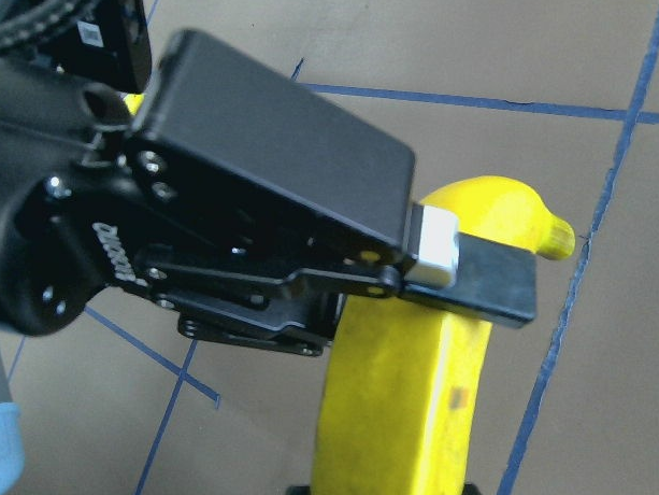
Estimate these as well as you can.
* **pixel (342, 48) depth value (centimetres):** 61.5
* **viewer distance to pixel (355, 419) (centimetres):** 14.5
* **pixel (488, 132) range from camera (centimetres):** 48.2
* **distance camera to pixel (45, 92) (centimetres):** 12.2
* **pixel (45, 92)–pixel (342, 48) distance (centimetres):** 54.2
* **depth reading for pixel (609, 462) (centimetres):** 36.7
